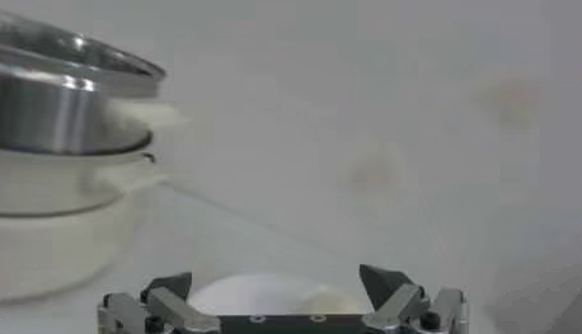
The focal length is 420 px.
[INFO] straight-line distance the surface at (x=343, y=283) to the surface at (x=217, y=273): 254 millimeters
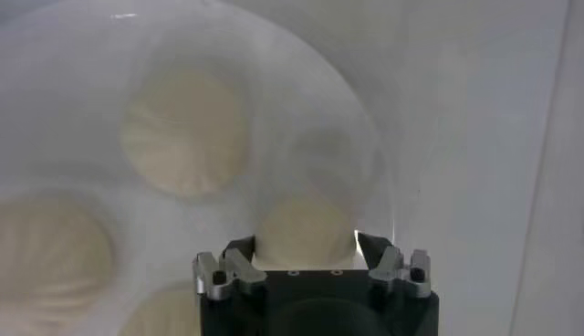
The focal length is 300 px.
[INFO] straight-line distance the surface at (x=481, y=278) to the surface at (x=171, y=285): 296 millimeters
